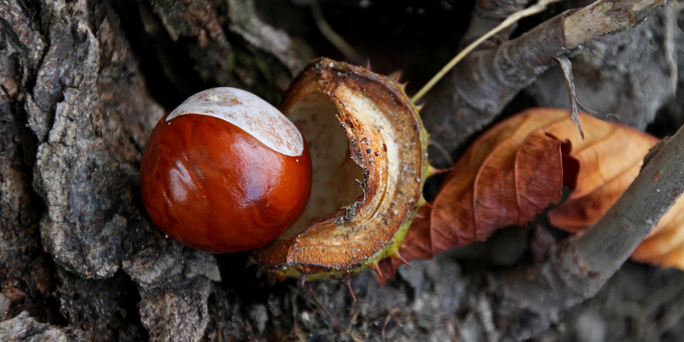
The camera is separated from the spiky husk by 104mm.
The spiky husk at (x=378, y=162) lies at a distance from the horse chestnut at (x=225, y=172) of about 32mm.
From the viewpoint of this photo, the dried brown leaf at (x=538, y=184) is 109mm away.
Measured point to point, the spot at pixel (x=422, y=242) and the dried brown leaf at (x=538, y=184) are 29mm apart.
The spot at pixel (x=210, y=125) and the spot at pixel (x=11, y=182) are 43mm apart.
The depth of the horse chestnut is 89mm.
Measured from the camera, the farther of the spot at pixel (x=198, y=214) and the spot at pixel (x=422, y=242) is the spot at pixel (x=422, y=242).
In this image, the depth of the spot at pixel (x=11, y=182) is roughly 98mm.
